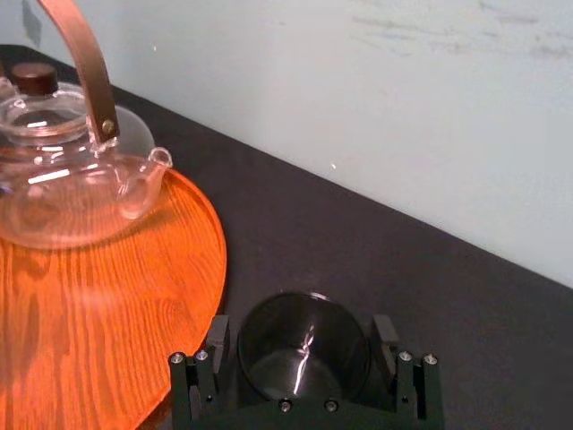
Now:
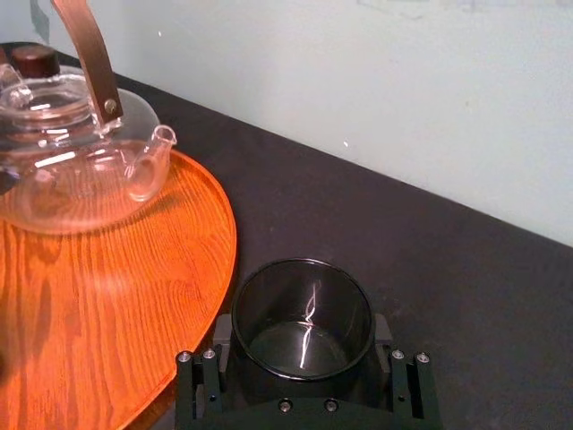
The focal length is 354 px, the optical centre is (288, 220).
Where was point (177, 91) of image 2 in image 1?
[169, 104]
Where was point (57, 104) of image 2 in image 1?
[54, 122]
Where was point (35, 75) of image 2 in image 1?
[33, 92]
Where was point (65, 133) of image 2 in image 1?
[61, 150]
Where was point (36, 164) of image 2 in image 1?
[29, 180]
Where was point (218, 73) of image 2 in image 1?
[211, 90]
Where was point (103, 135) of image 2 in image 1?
[98, 154]
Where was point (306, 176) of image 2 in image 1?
[295, 196]
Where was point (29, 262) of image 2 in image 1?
[17, 277]
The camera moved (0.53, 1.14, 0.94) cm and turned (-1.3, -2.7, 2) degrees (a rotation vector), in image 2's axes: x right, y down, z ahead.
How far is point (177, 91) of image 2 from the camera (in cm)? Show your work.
Same point in image 1: (169, 104)
Lens distortion: small
Corrected for the turn = (169, 104) rotated by (1.3, 2.7, -2) degrees = (182, 101)
Parallax in y = 101 - 91 = 10 px
Pixels from centre = 101 - 220 = -119 px
Depth = (focal length · move down - pixels from centre · move ahead) / parallax = (354 · 1.14 - (-119) · 0.94) / 10 = (403.56 - (-111.86)) / 10 = 515.42 / 10 = 51.5 cm
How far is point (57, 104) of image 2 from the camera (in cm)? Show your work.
Same point in image 1: (54, 122)
Lens distortion: small
Corrected for the turn = (54, 122) rotated by (1.3, 2.7, -2) degrees = (73, 124)
Parallax in y = 124 - 104 = 20 px
Pixels from centre = 124 - 220 = -96 px
Depth = (focal length · move down - pixels from centre · move ahead) / parallax = (354 · 1.14 - (-96) · 0.94) / 20 = (403.56 - (-90.24)) / 20 = 493.8 / 20 = 24.7 cm
